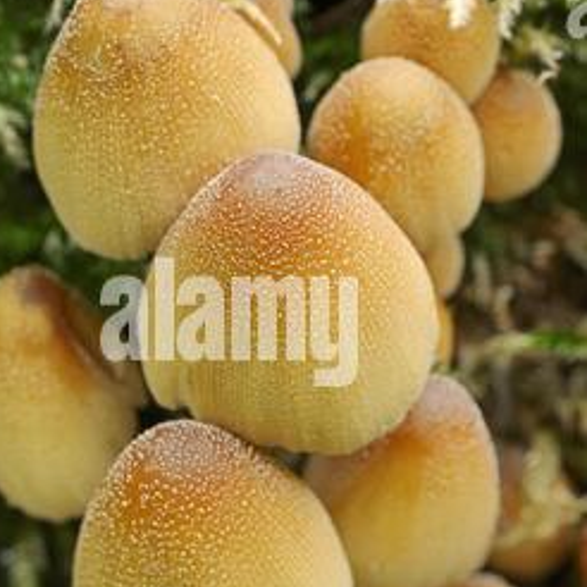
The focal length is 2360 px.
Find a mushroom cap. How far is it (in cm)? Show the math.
Pixel: (301, 251)
Opposite edges: (249, 158), (347, 449)
Apparent size = sqrt((347 - 249)^2 + (449 - 158)^2) = 307 px
Real size: about 2.1 cm
Depth = focal length * real size / apparent size = 2360 * 2.1 / 307 = 16.1 cm
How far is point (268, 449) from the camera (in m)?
0.169
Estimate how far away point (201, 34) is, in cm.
16.7
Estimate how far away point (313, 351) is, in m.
0.160
